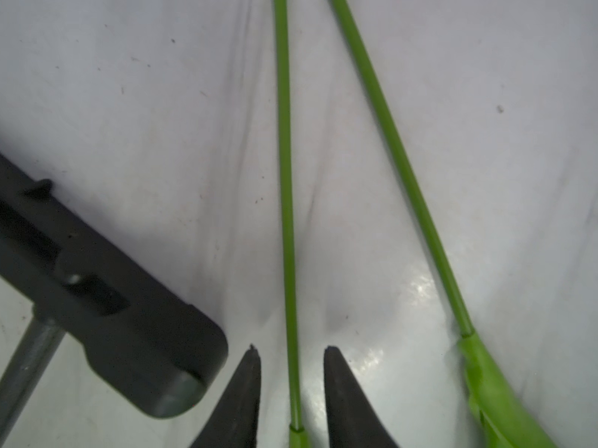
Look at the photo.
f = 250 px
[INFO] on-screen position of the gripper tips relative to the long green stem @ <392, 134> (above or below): below
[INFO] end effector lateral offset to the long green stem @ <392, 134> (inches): 1.5 right
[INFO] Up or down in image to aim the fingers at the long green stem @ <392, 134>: up
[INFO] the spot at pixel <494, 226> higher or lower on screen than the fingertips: higher
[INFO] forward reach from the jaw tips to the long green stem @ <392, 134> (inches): 1.3
